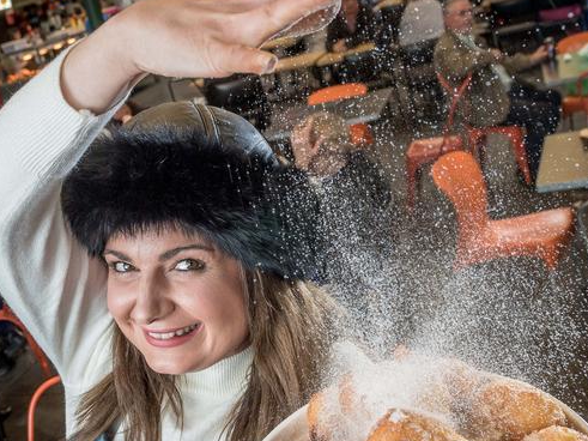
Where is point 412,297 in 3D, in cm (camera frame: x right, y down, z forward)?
(23, 15, 159)

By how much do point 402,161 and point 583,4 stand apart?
590 centimetres

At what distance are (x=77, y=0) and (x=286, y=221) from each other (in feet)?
38.5

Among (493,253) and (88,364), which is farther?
(493,253)

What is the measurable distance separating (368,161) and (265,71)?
4.87 ft

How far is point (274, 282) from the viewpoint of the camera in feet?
4.94

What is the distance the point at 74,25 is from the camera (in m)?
11.6

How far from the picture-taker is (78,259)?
5.14ft

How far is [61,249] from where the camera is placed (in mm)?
1512

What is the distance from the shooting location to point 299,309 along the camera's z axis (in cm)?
154

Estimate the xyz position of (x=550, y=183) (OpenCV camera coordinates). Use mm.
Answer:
(1299, -185, 4160)

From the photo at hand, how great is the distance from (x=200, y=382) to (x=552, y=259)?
9.63 ft

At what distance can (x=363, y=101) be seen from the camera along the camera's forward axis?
19.6 ft

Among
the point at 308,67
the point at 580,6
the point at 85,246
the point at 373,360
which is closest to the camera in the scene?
the point at 373,360

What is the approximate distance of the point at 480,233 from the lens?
12.9ft

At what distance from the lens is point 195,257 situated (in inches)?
54.4

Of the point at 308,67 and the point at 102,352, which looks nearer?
the point at 102,352

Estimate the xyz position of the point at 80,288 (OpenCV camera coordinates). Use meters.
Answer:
(-0.41, 0.13, 1.59)

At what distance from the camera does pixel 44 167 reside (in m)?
1.25

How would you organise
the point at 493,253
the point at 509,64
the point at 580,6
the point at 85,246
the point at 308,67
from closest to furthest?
1. the point at 85,246
2. the point at 308,67
3. the point at 493,253
4. the point at 509,64
5. the point at 580,6

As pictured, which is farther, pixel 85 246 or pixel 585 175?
pixel 585 175

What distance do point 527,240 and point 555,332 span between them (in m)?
0.76

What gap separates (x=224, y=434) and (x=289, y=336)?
8.5 inches
